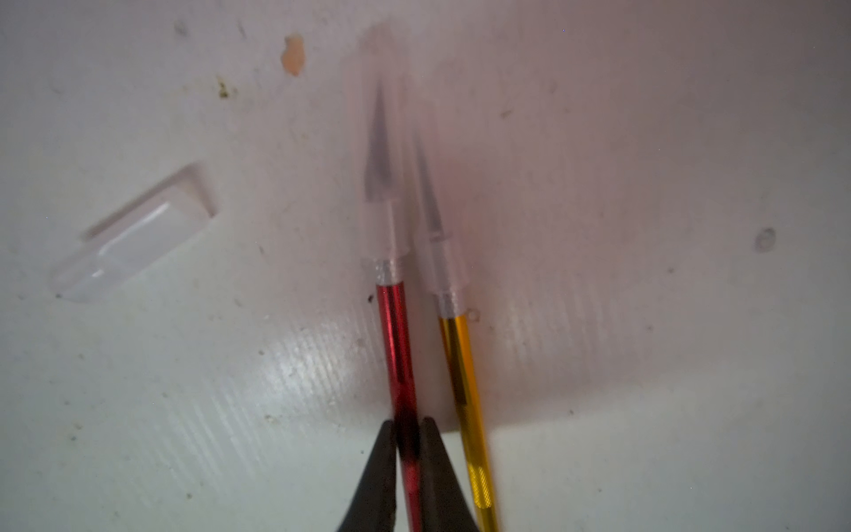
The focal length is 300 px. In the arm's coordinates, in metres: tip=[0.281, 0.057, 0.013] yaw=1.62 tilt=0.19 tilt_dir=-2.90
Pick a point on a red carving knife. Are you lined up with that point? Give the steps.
Red carving knife: at (392, 332)
Going straight down, the gripper lands at: (413, 435)
Gap right in the picture ≈ -0.006 m
Gap up in the picture ≈ 0.035 m
Picture right, in the arm's axes = (cos(yaw), sin(yaw)) = (cos(1.62), sin(1.62)) = (-0.049, 0.999)
Picture up, in the arm's axes = (-sin(yaw), cos(yaw)) = (-0.999, -0.049)
Move = gap right × picture right + gap up × picture up = -0.006 × (-0.049, 0.999) + 0.035 × (-0.999, -0.049) = (-0.035, -0.008) m
New position = tip + move = (0.281, 0.057) + (-0.035, -0.008) = (0.246, 0.049) m
Length of the move = √((-0.035)² + (-0.008)²) = 0.036 m
Lined up (within 0.02 m)? 0.036 ≥ 0.02, so no
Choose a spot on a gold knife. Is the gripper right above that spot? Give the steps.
Gold knife: at (460, 368)
Going straight down, the gripper lands at: (413, 435)
Gap right in the picture ≈ 0.013 m
Gap up in the picture ≈ 0.025 m
Picture right, in the arm's axes = (cos(yaw), sin(yaw)) = (cos(1.62), sin(1.62)) = (-0.049, 0.999)
Picture up, in the arm's axes = (-sin(yaw), cos(yaw)) = (-0.999, -0.049)
Move = gap right × picture right + gap up × picture up = 0.013 × (-0.049, 0.999) + 0.025 × (-0.999, -0.049) = (-0.026, 0.012) m
New position = tip + move = (0.281, 0.057) + (-0.026, 0.012) = (0.255, 0.069) m
Length of the move = √((-0.026)² + 0.012²) = 0.029 m
Lined up (within 0.02 m)? 0.029 ≥ 0.02, so no
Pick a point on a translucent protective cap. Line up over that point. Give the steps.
Translucent protective cap: at (380, 216)
Going straight down, the gripper lands at: (413, 435)
Gap right in the picture ≈ -0.010 m
Gap up in the picture ≈ 0.065 m
Picture right, in the arm's axes = (cos(yaw), sin(yaw)) = (cos(1.62), sin(1.62)) = (-0.049, 0.999)
Picture up, in the arm's axes = (-sin(yaw), cos(yaw)) = (-0.999, -0.049)
Move = gap right × picture right + gap up × picture up = -0.010 × (-0.049, 0.999) + 0.065 × (-0.999, -0.049) = (-0.064, -0.013) m
New position = tip + move = (0.281, 0.057) + (-0.064, -0.013) = (0.217, 0.044) m
Length of the move = √((-0.064)² + (-0.013)²) = 0.065 m
Lined up before moving (within 0.02 m)? 0.065 ≥ 0.02, so no
